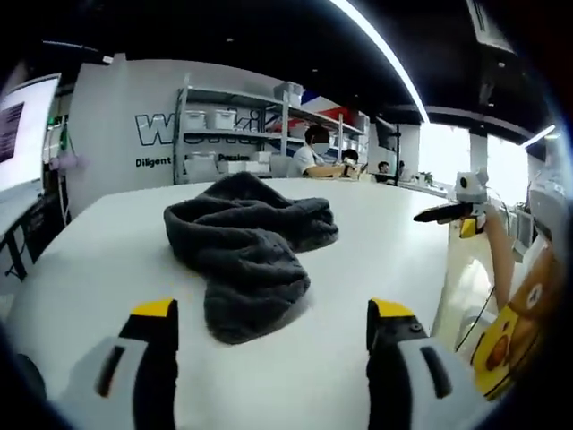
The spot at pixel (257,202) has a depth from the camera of 0.32 meters.
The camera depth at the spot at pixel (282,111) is 2.81 meters.
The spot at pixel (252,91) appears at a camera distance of 2.69 meters.
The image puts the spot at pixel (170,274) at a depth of 0.22 meters.
